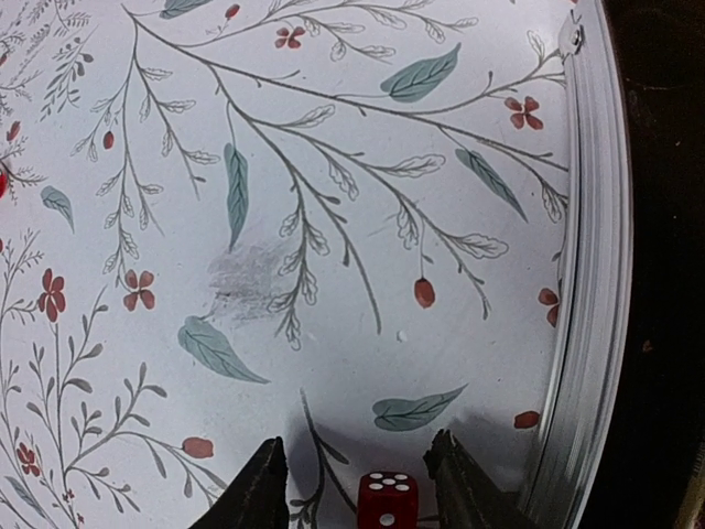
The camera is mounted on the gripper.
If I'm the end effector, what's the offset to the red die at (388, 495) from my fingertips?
Right: 0.8cm; down: 0.7cm; back: 1.0cm.
